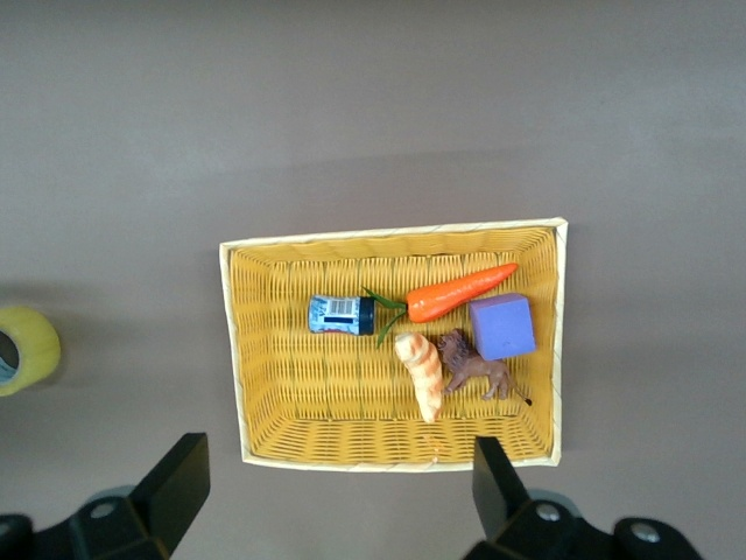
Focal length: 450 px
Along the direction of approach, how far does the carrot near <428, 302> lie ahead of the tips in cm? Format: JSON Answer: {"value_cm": 38}
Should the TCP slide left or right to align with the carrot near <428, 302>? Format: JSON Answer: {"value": "right"}
